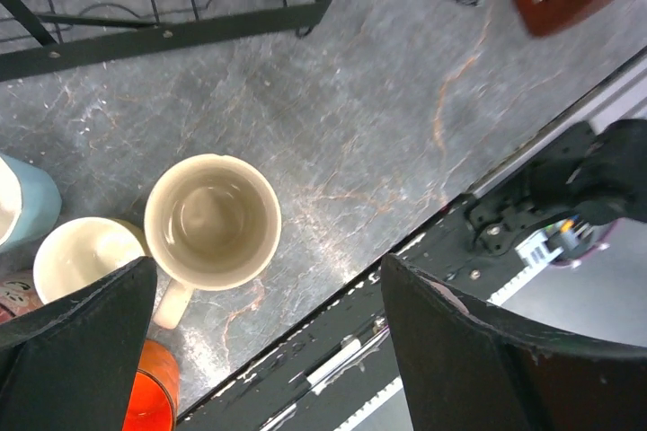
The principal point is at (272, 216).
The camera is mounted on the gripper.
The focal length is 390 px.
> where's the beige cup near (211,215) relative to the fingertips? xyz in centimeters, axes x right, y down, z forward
(-6.0, -2.0, 24.8)
